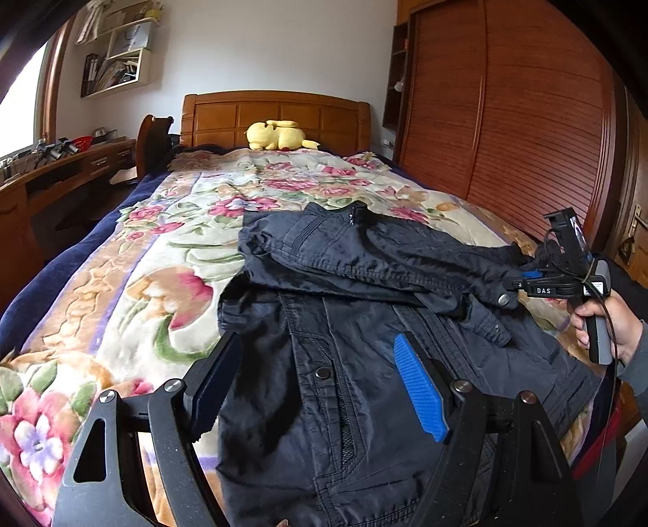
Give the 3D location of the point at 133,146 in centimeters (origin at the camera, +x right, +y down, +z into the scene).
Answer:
(-130.6, -89.1, 124.9)

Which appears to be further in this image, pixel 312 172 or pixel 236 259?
pixel 312 172

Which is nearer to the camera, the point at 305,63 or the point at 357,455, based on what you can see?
the point at 357,455

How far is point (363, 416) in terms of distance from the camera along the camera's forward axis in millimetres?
185

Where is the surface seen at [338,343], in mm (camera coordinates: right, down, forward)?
(23, 79, 267)

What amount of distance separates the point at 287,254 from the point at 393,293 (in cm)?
16.7

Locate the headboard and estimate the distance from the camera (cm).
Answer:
(276, 114), 143.3 cm

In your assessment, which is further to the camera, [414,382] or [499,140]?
[499,140]

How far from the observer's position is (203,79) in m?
1.21

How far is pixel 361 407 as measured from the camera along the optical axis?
195mm

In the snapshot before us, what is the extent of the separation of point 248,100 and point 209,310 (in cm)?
162.9

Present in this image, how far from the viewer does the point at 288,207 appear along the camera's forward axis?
675 mm

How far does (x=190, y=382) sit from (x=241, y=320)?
0.680ft

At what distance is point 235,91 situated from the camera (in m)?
1.30

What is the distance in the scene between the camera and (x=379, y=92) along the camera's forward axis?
4.962 feet

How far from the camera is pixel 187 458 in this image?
45mm

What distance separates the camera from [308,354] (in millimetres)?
252

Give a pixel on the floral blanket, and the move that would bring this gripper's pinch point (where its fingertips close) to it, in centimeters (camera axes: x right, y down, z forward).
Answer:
[171, 250], offset (-27.9, -7.5, 28.7)

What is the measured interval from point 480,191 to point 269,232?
100.3 centimetres
